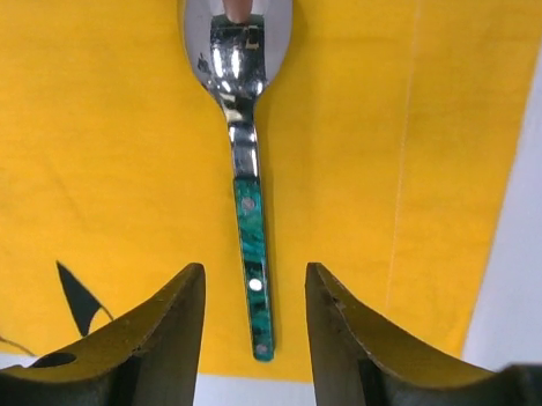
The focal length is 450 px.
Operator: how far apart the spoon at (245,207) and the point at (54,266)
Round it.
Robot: 12 cm
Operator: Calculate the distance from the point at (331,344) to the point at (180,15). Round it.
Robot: 13 cm
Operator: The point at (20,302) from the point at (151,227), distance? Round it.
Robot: 11 cm
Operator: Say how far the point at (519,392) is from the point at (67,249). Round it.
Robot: 24 cm
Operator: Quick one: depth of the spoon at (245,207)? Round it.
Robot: 20 cm
